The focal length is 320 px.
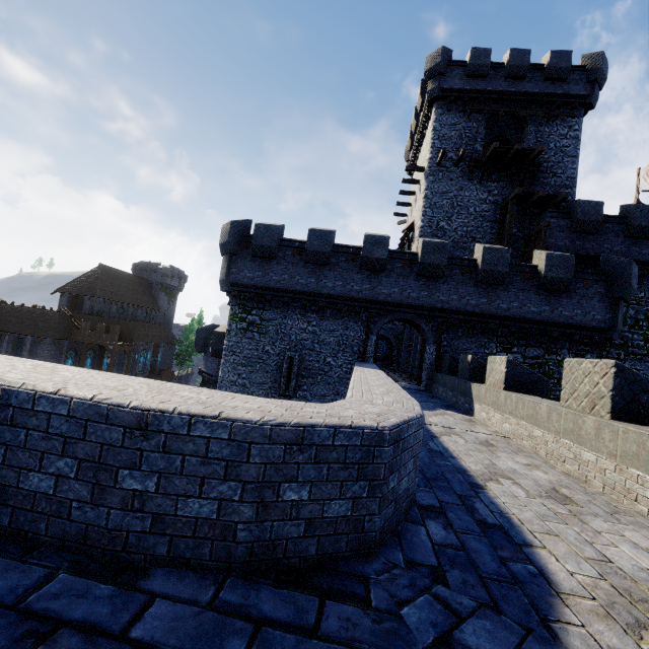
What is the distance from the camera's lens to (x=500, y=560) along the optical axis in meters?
2.75

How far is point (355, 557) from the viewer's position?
2.49 meters

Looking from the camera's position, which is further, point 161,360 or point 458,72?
point 161,360

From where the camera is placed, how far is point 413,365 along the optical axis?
2608cm

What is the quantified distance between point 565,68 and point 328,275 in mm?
21354

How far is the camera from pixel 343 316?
17.9 meters

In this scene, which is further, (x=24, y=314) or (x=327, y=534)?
(x=24, y=314)

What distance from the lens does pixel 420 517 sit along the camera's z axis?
10.7ft

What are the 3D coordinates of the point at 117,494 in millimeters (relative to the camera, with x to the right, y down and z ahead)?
(-1368, 1120, 2141)

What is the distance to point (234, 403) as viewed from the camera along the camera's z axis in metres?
2.65

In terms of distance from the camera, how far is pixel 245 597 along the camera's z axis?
1.97 metres

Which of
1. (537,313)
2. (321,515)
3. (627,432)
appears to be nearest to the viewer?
(321,515)

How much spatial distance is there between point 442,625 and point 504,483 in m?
3.34

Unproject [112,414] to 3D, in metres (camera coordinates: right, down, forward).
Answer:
(-1.43, 0.61, 2.19)

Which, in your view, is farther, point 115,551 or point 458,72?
point 458,72

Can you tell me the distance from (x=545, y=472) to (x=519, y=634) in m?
4.41

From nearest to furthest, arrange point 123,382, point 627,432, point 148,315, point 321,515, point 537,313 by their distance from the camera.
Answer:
point 321,515, point 123,382, point 627,432, point 537,313, point 148,315

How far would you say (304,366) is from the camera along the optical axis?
1786 cm

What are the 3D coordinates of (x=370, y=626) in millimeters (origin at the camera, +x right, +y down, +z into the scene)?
(271, 1773, 1907)

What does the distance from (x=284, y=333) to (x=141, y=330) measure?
46.9 meters

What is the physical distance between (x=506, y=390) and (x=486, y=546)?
24.0ft

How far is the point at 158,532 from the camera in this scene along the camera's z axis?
7.04 ft

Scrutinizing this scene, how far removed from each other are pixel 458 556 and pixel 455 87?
28.0 meters
